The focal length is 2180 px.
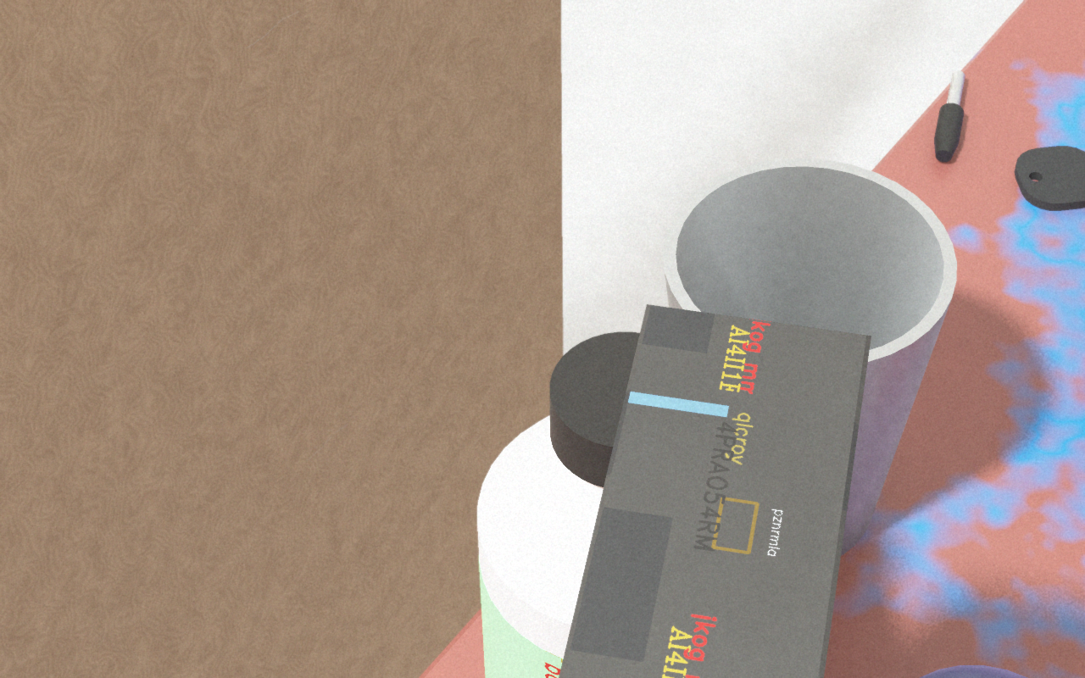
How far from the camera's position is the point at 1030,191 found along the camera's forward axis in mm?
640

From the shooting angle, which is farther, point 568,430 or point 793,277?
point 793,277

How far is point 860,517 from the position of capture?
1.787ft

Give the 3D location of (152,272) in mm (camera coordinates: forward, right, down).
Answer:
(885, -159, -27)

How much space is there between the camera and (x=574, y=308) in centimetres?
160.3

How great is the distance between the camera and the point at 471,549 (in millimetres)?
1285

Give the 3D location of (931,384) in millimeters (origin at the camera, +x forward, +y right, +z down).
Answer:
(594, 106, 12)

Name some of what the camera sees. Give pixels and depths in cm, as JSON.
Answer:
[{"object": "plug", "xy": [949, 120], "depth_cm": 65.4}]

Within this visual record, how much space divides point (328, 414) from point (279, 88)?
21.3cm

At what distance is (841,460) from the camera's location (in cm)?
33.6

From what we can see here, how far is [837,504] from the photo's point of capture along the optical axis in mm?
330

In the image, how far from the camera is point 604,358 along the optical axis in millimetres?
429

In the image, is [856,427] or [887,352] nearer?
[856,427]

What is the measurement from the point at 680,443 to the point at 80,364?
0.572 m

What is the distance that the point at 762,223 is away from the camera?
1.749 feet

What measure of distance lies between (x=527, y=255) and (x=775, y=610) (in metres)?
0.861

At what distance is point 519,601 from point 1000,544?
170 mm

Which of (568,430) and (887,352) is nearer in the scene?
(568,430)
